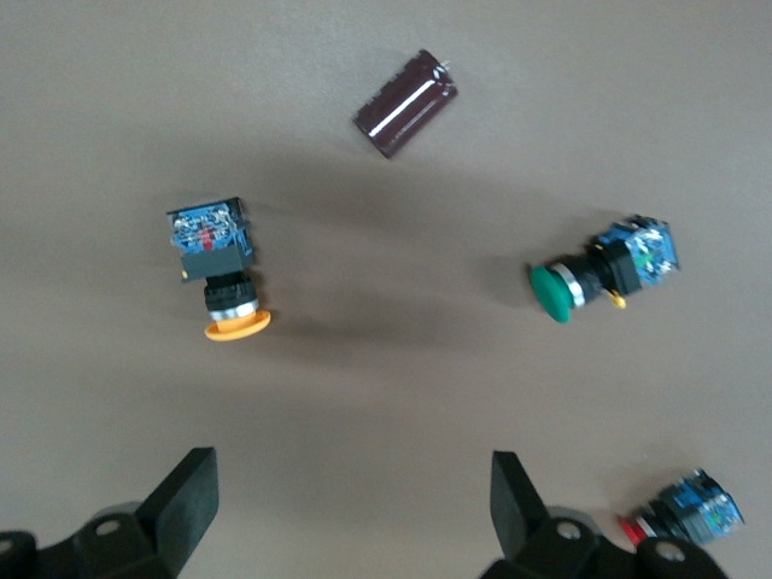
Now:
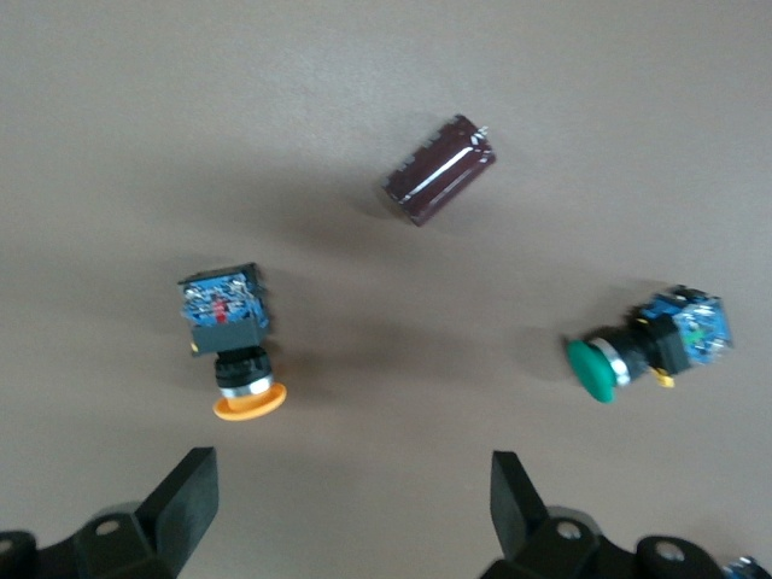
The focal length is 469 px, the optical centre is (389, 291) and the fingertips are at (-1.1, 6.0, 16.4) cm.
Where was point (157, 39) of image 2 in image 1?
out of view
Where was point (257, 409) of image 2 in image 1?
[244, 330]
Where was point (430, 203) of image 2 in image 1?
[397, 134]
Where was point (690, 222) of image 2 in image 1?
[643, 153]
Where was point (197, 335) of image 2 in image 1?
[186, 262]
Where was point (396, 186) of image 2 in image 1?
[365, 119]
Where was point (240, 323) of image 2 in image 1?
[225, 250]
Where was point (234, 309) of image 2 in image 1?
[219, 237]
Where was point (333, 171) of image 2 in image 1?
[308, 108]
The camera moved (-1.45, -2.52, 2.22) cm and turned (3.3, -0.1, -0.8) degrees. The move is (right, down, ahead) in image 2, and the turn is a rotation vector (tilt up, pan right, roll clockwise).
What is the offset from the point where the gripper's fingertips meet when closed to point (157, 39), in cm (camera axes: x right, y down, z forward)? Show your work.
Same point in image 1: out of view, so can't triangulate
Depth ~ 22.3 cm
Right of the camera ~ -11.2 cm
Down from the camera ~ -12.2 cm
From the fingertips = (right, down, depth) - fingertips = (-11.2, -12.2, 22.3) - (-1.1, 6.0, 16.4) = (-10.1, -18.2, 5.9) cm
Between the fingers? no
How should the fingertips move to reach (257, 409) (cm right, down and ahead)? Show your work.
Same point in image 1: (244, 330)
Lens distortion: small
With the camera's turn undone = (244, 330) rotated by (-3.3, 0.1, 0.8) degrees = (243, 355)
Shift in y = 355 - 409 = -54 px
Pixels from centre = 355 - 291 = 64 px
Depth = (focal length * move down - pixels from centre * move ahead) / shift = (469 * (-2.52) - 64 * 2.22) / (-54) = (-1181.88 - 142.08) / (-54) = -1323.96 / (-54) = 24.5 cm
Right of the camera = (x - centre x) * depth / focal length = (257 - 389) * 24.5 / 469 = -6.9 cm
Down from the camera = (y - centre y) * depth / focal length = (409 - 291) * 24.5 / 469 = 6.2 cm
From the fingertips = (right, down, depth) - fingertips = (-6.9, 6.2, 24.5) - (-1.1, 6.0, 16.4) = (-5.8, 0.2, 8.1) cm
Between the fingers? no
